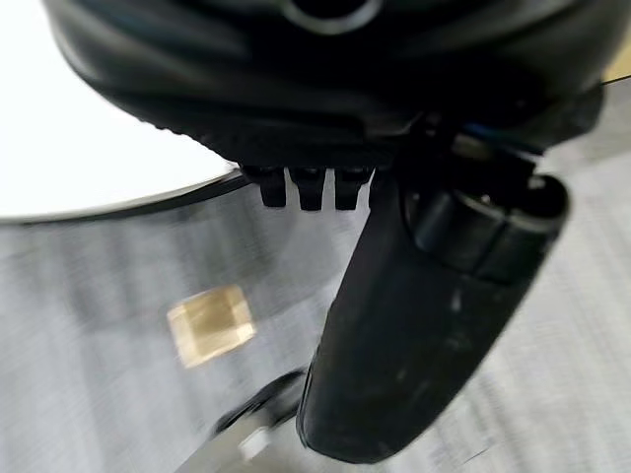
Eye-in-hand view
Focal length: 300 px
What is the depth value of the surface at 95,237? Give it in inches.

The distance between the lens and the surface at 95,237 is 23.1 in.

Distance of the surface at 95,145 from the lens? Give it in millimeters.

Seen from the camera, the surface at 95,145 lies at a depth of 257 mm.

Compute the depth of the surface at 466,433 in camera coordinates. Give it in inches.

From the lens, the surface at 466,433 is about 23.0 in away.

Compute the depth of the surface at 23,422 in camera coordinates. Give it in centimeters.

Measured from the camera, the surface at 23,422 is 48.5 cm away.

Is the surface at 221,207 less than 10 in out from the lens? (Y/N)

N

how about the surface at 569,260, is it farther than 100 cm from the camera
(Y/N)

N

